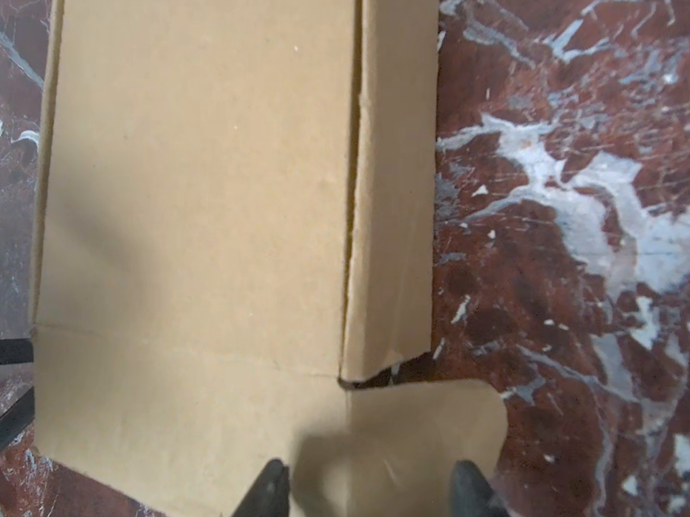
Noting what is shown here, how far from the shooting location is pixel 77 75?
0.162 meters

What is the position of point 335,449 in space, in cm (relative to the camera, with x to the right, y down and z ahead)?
(-0.2, 4.2, 9.5)

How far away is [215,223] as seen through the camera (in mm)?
118

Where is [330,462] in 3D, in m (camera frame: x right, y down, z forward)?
(-0.003, 0.045, 0.095)

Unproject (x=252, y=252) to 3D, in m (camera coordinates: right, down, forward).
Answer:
(-0.025, -0.002, 0.110)

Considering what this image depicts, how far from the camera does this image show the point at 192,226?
0.123 meters

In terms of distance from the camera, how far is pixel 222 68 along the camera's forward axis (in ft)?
0.394

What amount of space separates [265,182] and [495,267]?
7.4 centimetres

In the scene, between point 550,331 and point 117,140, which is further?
point 117,140

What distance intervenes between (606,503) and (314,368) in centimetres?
8.8

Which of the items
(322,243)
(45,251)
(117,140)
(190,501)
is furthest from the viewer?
(45,251)

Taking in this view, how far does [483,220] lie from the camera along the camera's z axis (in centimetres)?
12.7

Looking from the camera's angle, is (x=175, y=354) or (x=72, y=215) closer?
(x=175, y=354)

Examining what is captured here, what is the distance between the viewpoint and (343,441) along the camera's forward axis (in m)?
0.094

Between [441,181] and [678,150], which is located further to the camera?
[441,181]

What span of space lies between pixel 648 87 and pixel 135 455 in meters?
0.186

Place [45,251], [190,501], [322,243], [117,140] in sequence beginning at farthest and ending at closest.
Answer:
[45,251]
[117,140]
[190,501]
[322,243]

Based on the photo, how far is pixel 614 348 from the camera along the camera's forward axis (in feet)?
0.353

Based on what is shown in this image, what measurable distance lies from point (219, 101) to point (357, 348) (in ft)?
0.260

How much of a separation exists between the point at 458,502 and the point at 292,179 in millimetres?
80

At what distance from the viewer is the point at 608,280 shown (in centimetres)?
10.9

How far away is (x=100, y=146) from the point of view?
151 millimetres

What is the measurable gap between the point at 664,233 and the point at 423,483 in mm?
88
